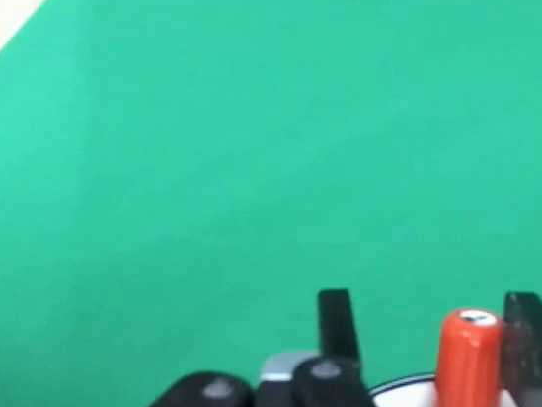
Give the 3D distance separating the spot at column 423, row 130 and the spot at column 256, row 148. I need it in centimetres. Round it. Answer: Around 8 cm
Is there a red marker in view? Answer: Yep
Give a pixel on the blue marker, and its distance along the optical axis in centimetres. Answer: There isn't a blue marker in this view.
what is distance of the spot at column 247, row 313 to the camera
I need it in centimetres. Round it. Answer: Around 32 cm
